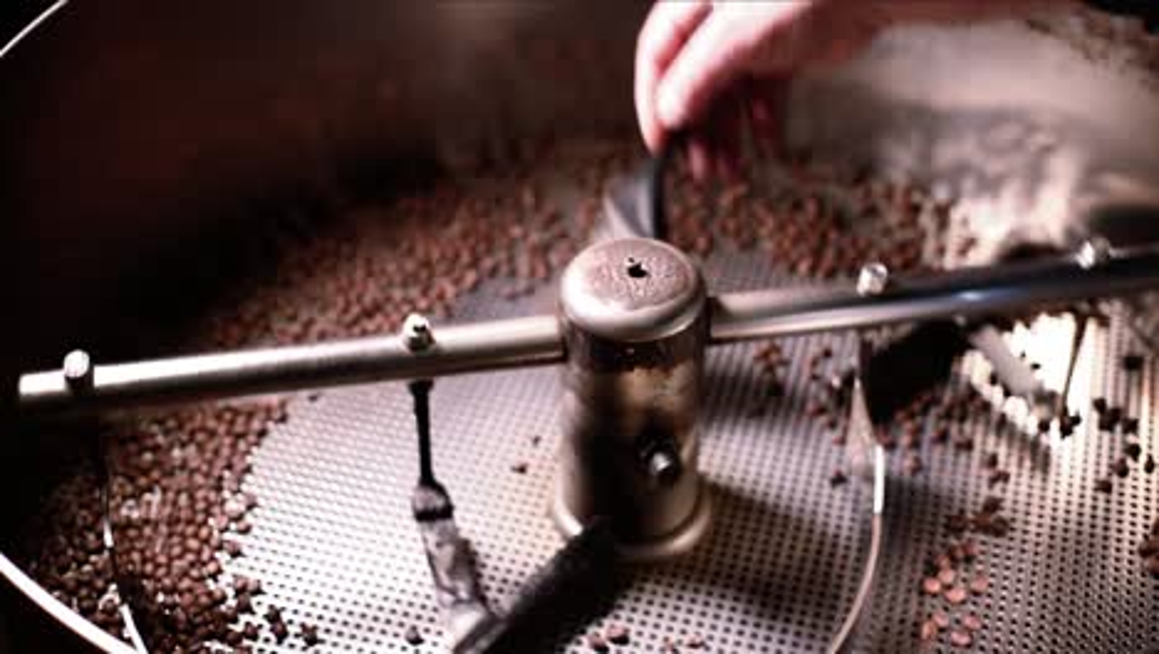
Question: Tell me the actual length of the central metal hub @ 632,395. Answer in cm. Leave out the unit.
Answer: 14.7

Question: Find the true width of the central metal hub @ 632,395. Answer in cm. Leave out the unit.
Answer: 6.2

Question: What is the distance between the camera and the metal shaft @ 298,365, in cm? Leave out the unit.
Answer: 105.4

